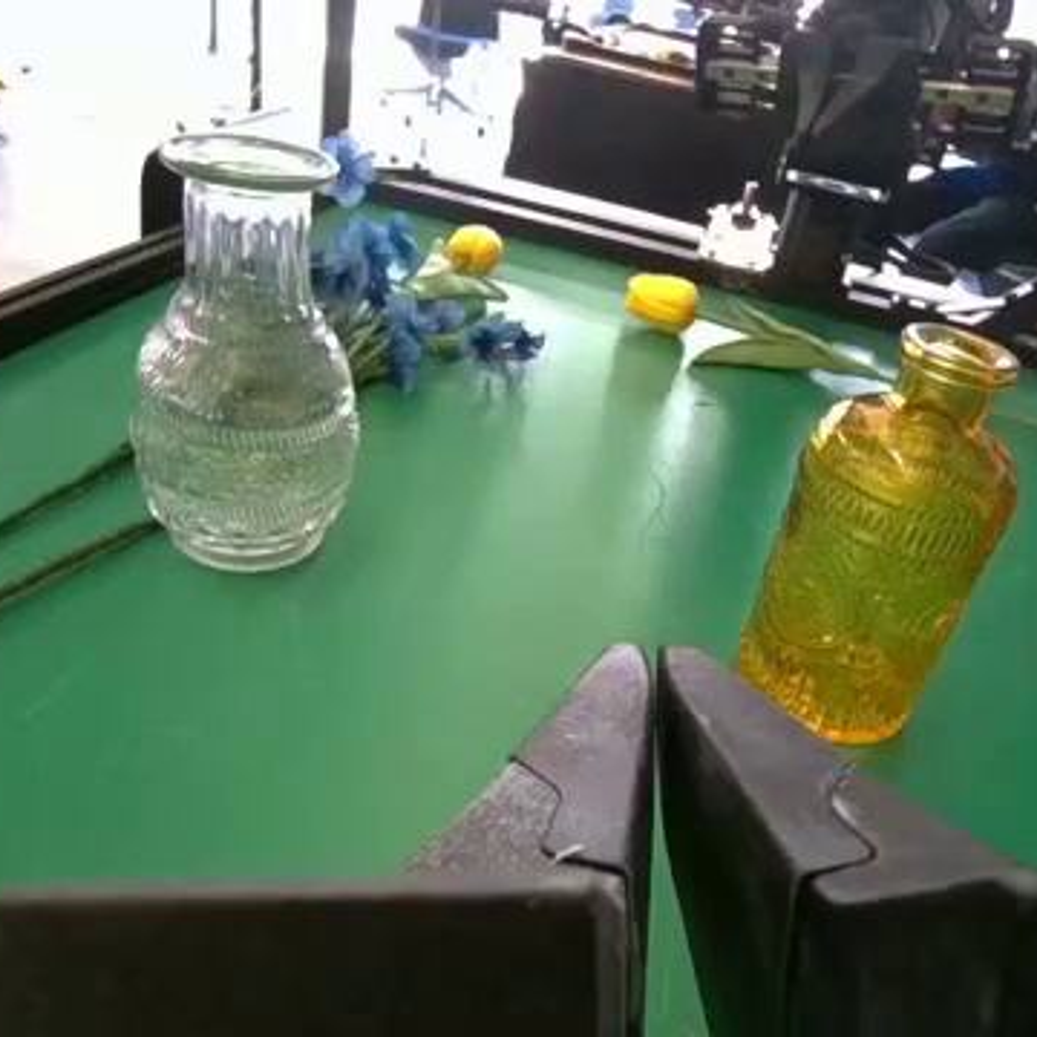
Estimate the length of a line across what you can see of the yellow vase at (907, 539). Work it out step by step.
True span ~ 6.2 cm
Endpoints: (792, 482), (981, 576)
Span in the image = sqrt((981 - 792)**2 + (576 - 482)**2) = 211 px
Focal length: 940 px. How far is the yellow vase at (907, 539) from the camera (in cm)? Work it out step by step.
Distance = focal length * true span / span in the image = 940 * 6.2 / 211 = 27.6 cm
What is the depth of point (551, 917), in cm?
3.5
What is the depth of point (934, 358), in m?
0.26
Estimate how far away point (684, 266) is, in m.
0.70
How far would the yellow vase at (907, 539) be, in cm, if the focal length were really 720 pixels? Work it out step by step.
Distance = focal length * true span / span in the image = 720 * 6.2 / 211 = 21.2 cm
